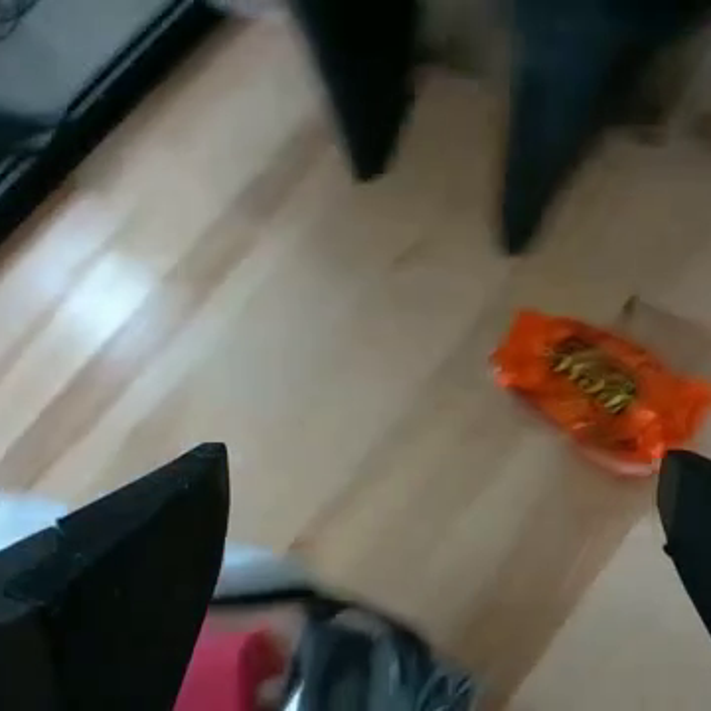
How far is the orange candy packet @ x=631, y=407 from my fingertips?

5.0 in.

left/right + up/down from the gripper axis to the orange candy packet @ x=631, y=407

2.8 in to the right, 1.3 in down.

